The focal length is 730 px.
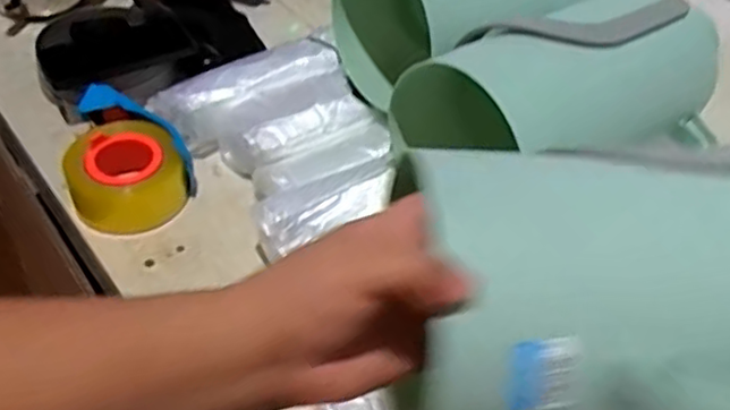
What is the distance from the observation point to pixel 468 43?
61.7cm

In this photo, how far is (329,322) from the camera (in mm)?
293

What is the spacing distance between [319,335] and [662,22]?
48.6 centimetres

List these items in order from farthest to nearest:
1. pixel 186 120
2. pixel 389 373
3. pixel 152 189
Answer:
pixel 186 120
pixel 152 189
pixel 389 373

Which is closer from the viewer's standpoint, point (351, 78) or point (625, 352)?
point (625, 352)

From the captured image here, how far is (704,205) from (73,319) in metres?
0.30

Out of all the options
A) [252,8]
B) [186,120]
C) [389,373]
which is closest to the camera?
[389,373]

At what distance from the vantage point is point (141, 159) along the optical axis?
70.2 centimetres

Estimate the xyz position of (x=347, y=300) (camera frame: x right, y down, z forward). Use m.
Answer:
(-0.007, 0.038, 0.291)

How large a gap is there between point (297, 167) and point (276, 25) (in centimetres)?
36.0

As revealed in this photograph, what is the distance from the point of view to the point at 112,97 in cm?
73.3

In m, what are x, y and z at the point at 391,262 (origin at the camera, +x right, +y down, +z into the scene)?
(0.011, 0.023, 0.293)

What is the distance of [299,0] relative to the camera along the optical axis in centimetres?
102.4

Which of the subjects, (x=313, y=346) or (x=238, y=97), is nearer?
(x=313, y=346)

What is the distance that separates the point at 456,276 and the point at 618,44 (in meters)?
0.39

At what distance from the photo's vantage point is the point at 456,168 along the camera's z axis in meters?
0.35

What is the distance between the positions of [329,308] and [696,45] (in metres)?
0.50

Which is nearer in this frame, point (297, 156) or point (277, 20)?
point (297, 156)

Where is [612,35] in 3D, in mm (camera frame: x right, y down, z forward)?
(207, -141, 613)

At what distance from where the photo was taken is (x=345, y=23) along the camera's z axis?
73.8 cm

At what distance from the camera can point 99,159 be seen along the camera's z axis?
69.1 cm

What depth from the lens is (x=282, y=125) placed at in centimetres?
71.2

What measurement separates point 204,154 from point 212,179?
0.095 feet
